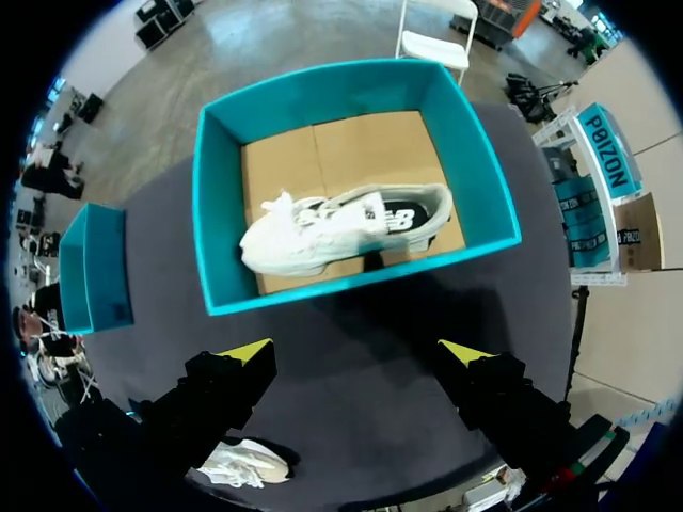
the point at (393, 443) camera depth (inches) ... 13.3
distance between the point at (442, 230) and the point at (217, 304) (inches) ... 13.5
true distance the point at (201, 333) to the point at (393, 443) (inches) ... 17.0
